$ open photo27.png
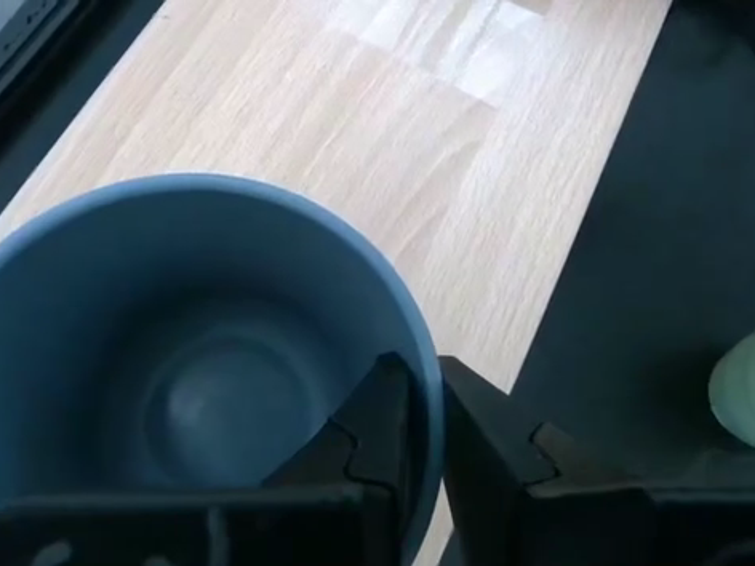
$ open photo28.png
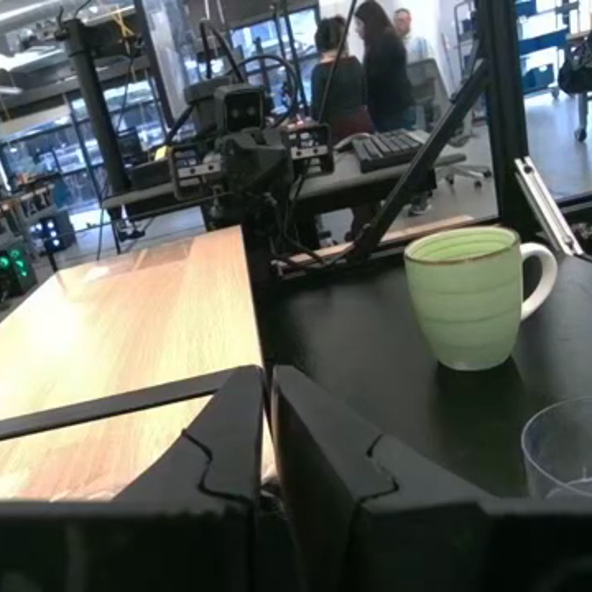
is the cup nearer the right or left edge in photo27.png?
left
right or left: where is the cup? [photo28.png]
right
